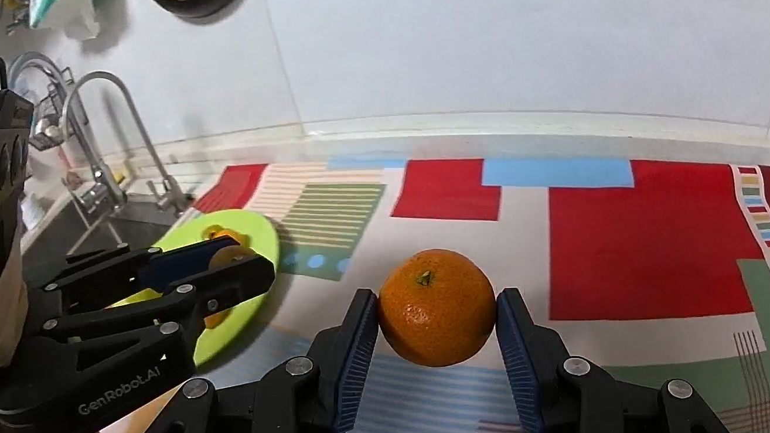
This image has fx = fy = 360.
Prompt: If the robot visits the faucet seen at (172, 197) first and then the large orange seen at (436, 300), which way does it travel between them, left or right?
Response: Right.

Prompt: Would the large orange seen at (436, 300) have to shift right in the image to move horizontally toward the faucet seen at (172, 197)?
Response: No.

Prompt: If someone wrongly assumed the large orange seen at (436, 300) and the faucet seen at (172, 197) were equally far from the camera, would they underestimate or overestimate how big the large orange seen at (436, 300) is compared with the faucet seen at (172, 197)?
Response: Overestimate.

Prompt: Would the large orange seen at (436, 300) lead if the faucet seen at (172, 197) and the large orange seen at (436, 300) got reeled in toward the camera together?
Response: Yes.

